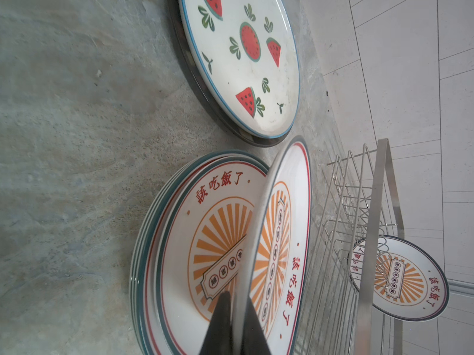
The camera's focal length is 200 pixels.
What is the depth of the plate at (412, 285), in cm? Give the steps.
Physical size ≈ 16.3 cm
Opposite edges: (408, 321), (415, 245)
Size in the image = √((415 − 408)² + (321 − 245)²) = 76 px
Distance from the camera = focal length × physical size ÷ size in the image = 200 × 16.3 ÷ 76 = 42.9 cm
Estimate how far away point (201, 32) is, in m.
0.184
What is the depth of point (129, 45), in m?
0.158
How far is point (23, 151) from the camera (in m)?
0.114
